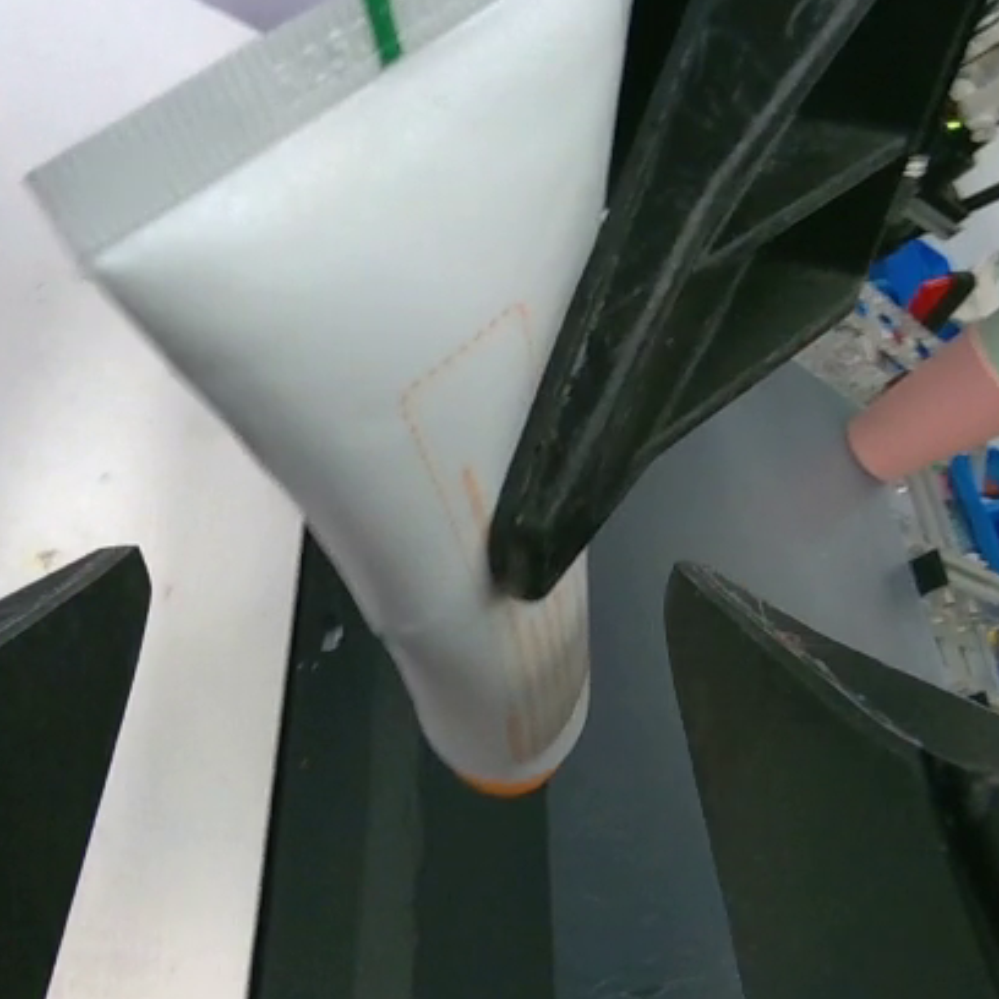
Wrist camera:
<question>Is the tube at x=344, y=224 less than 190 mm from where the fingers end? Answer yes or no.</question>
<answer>yes</answer>
